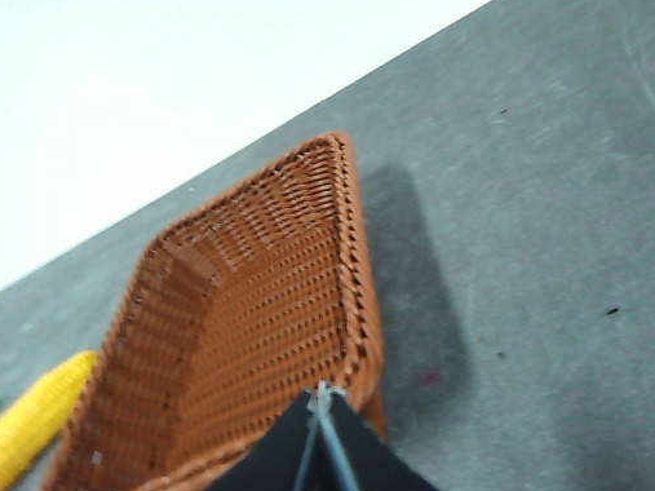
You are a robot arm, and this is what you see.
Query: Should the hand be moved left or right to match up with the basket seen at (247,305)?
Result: left
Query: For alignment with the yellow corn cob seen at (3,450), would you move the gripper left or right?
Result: left
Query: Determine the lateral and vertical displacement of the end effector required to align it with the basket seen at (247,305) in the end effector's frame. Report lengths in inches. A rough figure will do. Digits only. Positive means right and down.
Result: (-2, 4)
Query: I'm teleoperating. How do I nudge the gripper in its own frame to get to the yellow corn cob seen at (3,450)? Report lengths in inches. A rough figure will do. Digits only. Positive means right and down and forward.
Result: (-9, 8, 10)
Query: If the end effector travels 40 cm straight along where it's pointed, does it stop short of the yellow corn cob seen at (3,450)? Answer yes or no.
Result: No
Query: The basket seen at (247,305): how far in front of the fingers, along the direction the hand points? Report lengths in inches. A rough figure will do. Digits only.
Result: 11
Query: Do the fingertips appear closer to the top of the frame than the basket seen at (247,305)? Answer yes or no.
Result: No
